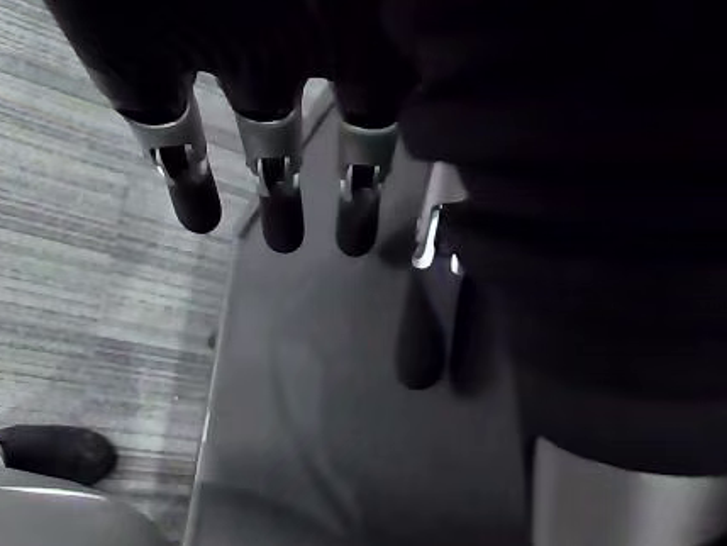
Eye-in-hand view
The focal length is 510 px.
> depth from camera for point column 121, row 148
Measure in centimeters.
60.2
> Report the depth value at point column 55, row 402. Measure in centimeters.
52.0
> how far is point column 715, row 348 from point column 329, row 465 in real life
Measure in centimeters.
13.7
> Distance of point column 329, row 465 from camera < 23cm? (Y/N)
Y
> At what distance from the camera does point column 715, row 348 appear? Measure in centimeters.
5.3
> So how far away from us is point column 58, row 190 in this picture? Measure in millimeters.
568
